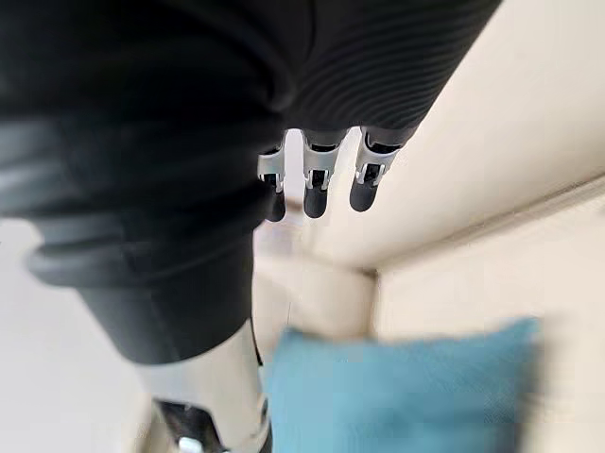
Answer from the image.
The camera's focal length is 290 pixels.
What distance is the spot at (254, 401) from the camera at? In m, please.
0.096
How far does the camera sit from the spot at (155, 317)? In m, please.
0.062
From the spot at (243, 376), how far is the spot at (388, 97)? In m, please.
0.090
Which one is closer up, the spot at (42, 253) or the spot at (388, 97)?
spot at (42, 253)
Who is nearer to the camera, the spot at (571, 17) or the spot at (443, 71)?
spot at (443, 71)
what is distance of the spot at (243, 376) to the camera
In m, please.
0.088
